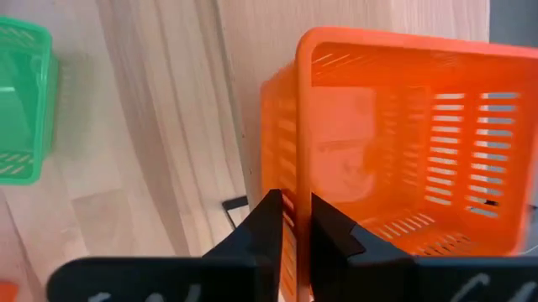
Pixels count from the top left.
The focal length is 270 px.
jaw alignment to the orange basket near (398, 111) - right by 8 centimeters / up by 2 centimeters
TCP advance needed to reach the green basket near (29, 62) - 15 centimeters
claw alignment to the green basket near (29, 62) - left by 21 centimeters / up by 5 centimeters
forward gap from the gripper tips along the gripper's axis to the orange basket near (398, 111) - 8 centimeters
